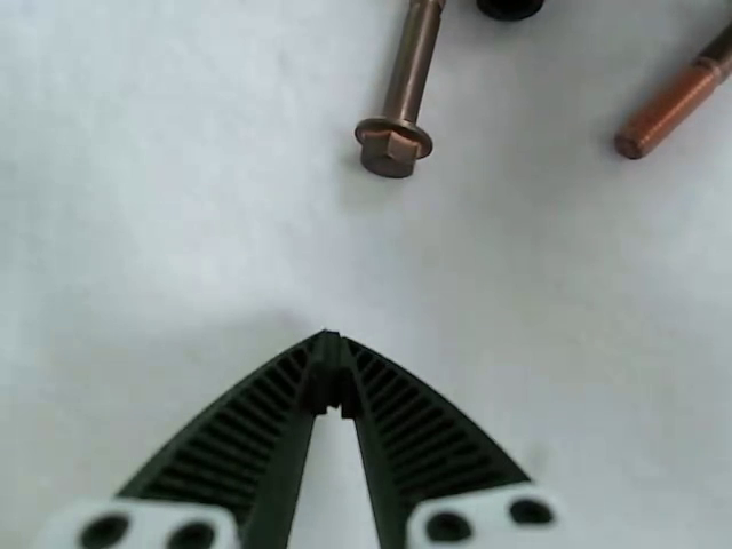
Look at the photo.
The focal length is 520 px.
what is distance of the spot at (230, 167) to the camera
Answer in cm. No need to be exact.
14 cm

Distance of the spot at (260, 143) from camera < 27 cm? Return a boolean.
true

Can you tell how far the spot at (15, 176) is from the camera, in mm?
147 mm

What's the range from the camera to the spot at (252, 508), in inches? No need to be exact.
3 in

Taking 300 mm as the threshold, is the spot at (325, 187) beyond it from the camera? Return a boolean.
false

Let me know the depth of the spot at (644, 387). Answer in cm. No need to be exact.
13 cm

